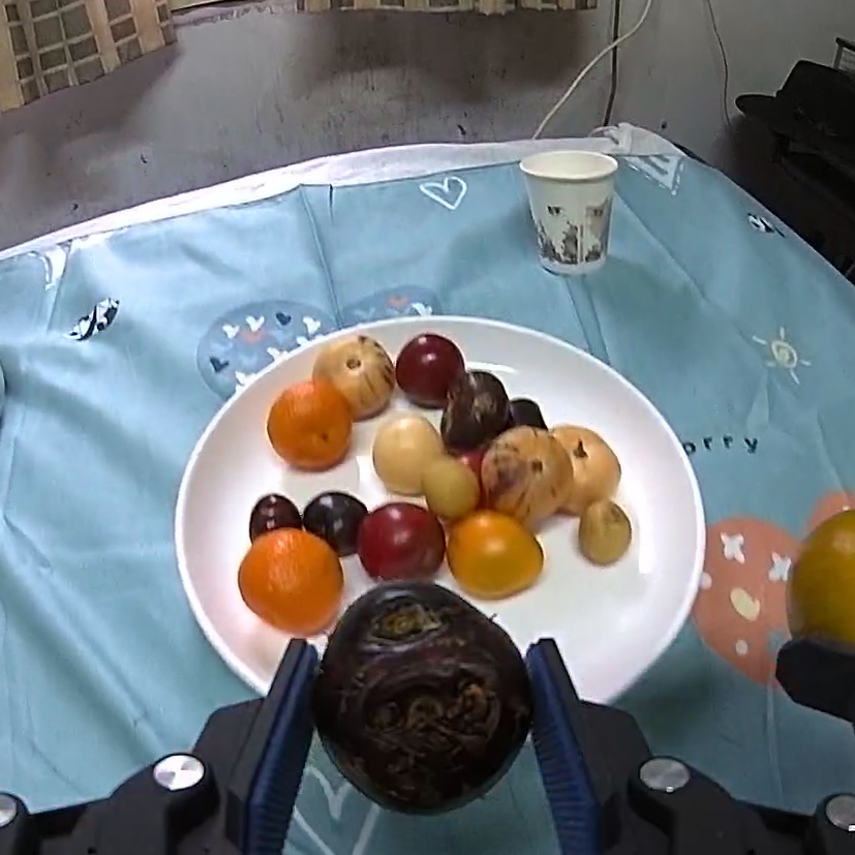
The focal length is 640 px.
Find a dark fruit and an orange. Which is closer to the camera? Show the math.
Dark fruit: at (421, 710), depth ≈ 10.3 cm
Orange: at (289, 579), depth ≈ 25.3 cm
Comparison: 10.3 < 25.3
Closer to the camera: dark fruit
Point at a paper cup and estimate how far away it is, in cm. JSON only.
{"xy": [571, 187], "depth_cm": 39.3}
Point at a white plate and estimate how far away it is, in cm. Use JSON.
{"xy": [611, 621], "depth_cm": 27.8}
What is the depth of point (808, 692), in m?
0.11
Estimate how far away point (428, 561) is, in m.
0.28
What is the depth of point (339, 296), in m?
0.43
